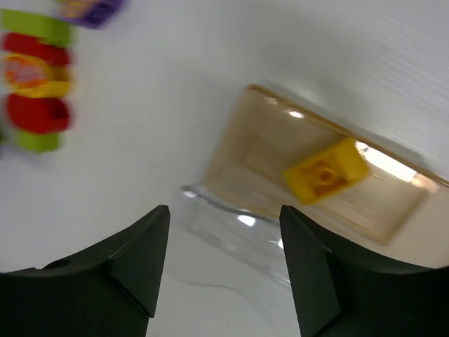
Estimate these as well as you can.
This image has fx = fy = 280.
For the yellow lego at (337,168) to end up at the lime green lego at (53,31), does it shift right or left? Format: JSON
Answer:
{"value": "left"}
With the wrist camera held in place, toward which side should the purple lego at (91,14) be moved to centre it horizontally in the image? Format: JSON
Answer:
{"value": "right"}
Which direction in the image, down or up, should the lime green lego at (53,31) be moved toward the yellow lego at (337,168)? Format: JSON
Answer:
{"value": "down"}
To get the purple lego at (91,14) onto the yellow lego at (337,168), is the required image direction down or up? Format: JSON
Answer:
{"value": "down"}
